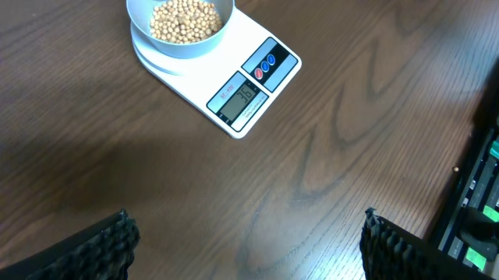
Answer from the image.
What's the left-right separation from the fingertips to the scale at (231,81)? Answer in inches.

Left 1.0 inches.

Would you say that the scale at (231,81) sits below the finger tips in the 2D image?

No.

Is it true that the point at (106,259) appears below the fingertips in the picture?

Yes.

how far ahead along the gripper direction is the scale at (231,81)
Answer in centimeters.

Roughly 26.4 centimeters.

